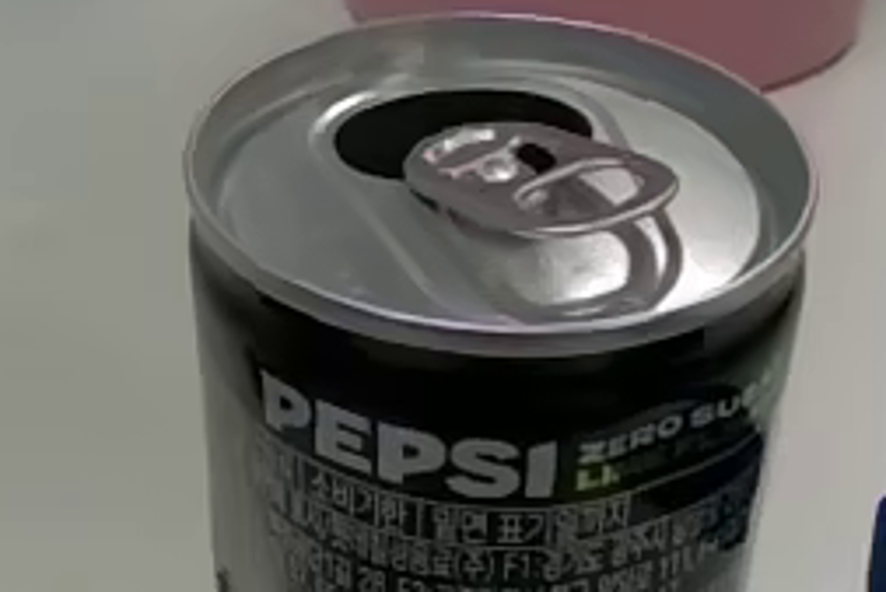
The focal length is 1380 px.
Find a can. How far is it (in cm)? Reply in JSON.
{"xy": [492, 397], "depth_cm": 9.6}
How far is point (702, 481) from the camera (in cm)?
10.6
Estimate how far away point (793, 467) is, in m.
0.229
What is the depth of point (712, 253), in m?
0.104
